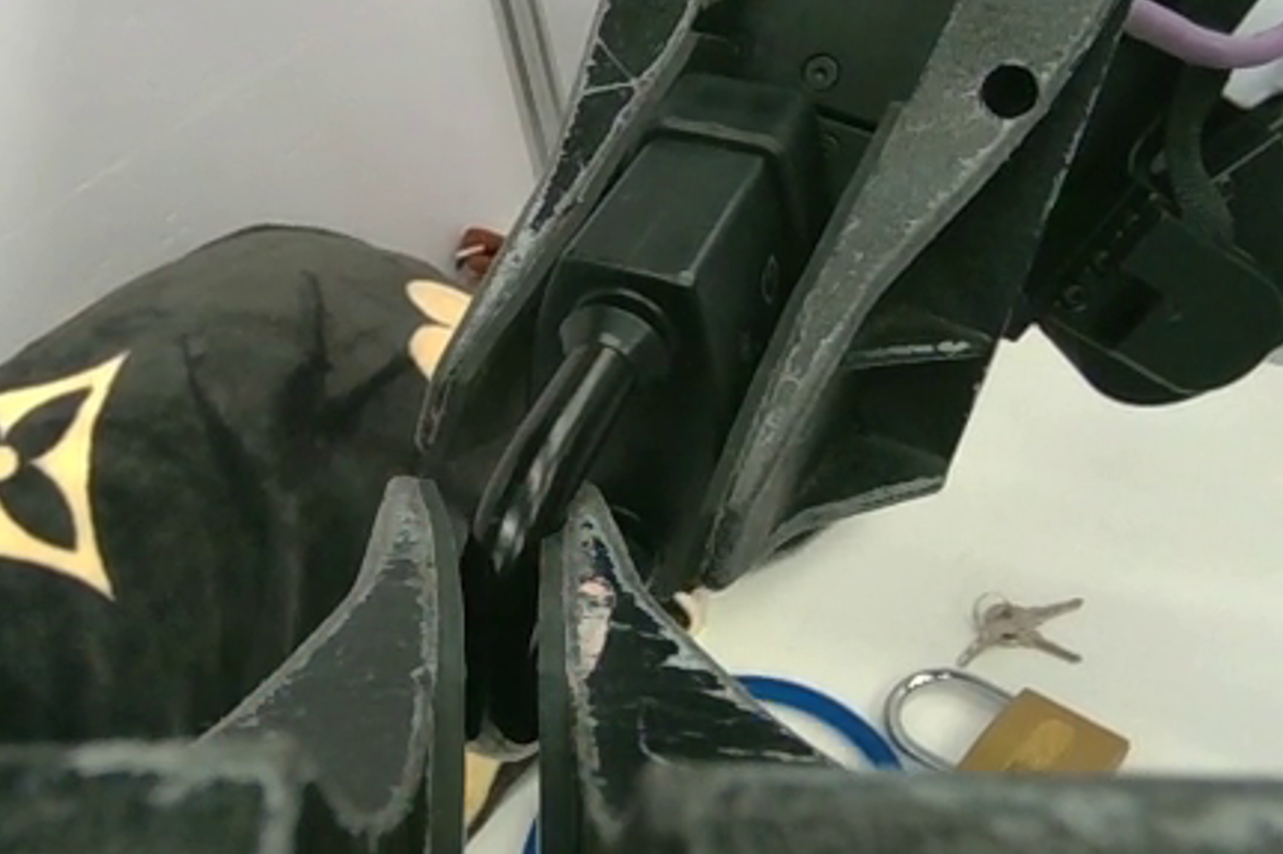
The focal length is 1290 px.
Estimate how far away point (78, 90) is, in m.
0.75
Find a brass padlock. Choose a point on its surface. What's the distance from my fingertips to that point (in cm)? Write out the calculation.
Where the fingertips would meet: pixel (515, 509), depth ≈ 14.9 cm
Brass padlock: pixel (1043, 742), depth ≈ 56.7 cm
Forward = object depth - fingertip depth = 56.7 - 14.9 = 41.8 cm
Right of the fingertips ≈ 22.8 cm
Down from the fingertips ≈ 15.6 cm
Distance = sqrt(forward^2 + right^2 + down^2) = sqrt(41.8^2 + 22.8^2 + 15.6^2) = 50.1 cm
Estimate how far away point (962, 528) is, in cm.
69.8
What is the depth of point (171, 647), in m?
0.53
